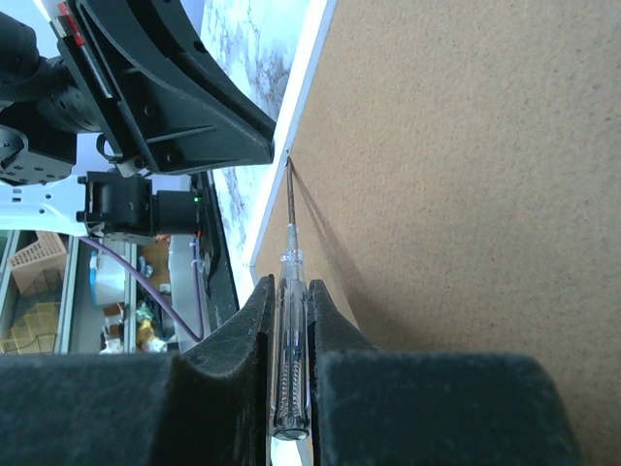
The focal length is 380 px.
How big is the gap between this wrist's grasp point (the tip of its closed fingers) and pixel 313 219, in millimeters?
40

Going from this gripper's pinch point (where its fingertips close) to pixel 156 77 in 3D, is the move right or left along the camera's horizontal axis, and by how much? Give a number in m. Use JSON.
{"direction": "left", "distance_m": 0.075}

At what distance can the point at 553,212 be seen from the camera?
7.7cm

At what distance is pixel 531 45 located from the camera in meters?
0.081

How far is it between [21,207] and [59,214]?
3.6cm

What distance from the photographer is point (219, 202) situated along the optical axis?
46.3 centimetres

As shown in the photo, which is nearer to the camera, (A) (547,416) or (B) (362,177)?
(A) (547,416)

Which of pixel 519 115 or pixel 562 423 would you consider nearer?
pixel 562 423

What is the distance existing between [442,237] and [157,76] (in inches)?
6.65

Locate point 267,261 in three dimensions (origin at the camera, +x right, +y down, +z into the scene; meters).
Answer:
(-0.030, 0.017, 0.247)

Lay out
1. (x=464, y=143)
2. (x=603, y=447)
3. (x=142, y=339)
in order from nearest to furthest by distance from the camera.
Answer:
(x=603, y=447) < (x=464, y=143) < (x=142, y=339)

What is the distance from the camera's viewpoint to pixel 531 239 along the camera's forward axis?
3.23 inches

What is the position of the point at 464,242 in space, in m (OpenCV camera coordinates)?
(0.039, 0.002, 0.099)

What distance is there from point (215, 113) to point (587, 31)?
0.169m

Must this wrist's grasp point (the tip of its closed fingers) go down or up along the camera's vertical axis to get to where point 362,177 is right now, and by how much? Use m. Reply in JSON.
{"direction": "up", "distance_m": 0.041}

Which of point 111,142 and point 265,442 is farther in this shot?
point 111,142

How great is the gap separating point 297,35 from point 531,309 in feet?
0.734

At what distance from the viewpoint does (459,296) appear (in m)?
0.100

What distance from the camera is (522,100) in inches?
3.27

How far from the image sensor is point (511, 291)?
0.086 metres

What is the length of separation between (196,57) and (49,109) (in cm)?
13.0

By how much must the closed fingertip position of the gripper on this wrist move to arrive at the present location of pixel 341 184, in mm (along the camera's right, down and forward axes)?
(17, -40, 6)

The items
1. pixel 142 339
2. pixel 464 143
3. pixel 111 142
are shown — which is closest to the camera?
pixel 464 143

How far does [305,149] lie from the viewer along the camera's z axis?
0.185m

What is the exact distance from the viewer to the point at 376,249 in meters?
0.134

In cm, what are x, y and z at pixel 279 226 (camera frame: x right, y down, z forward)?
(-2.0, -0.5, 22.2)

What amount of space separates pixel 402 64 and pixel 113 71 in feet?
0.529
